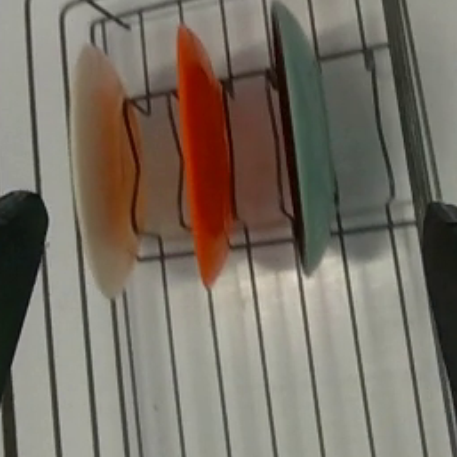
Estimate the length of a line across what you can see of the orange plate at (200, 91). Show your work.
Actual size ≈ 12.9 cm
Opposite edges: (197, 40), (215, 278)
Size in the image = √((215 - 197)² + (278 - 40)²) = 239 px
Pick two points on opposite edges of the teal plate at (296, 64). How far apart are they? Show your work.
Actual size ≈ 12.7 cm
Opposite edges: (292, 14), (320, 258)
Size in the image = √((320 - 292)² + (258 - 14)²) = 246 px
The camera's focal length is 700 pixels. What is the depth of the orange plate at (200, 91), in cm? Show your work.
Depth = focal length × actual size / size in the image = 700 × 12.9 / 239 = 37.8 cm
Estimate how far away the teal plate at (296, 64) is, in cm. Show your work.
Depth = focal length × actual size / size in the image = 700 × 12.7 / 246 = 36.1 cm
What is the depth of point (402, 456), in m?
0.411
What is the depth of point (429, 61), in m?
0.437
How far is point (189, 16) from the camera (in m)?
0.495
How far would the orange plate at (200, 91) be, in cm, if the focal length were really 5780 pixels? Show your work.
Depth = focal length × actual size / size in the image = 5780 × 12.9 / 239 = 312.0 cm
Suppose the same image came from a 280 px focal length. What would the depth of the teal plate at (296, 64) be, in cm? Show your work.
Depth = focal length × actual size / size in the image = 280 × 12.7 / 246 = 14.5 cm
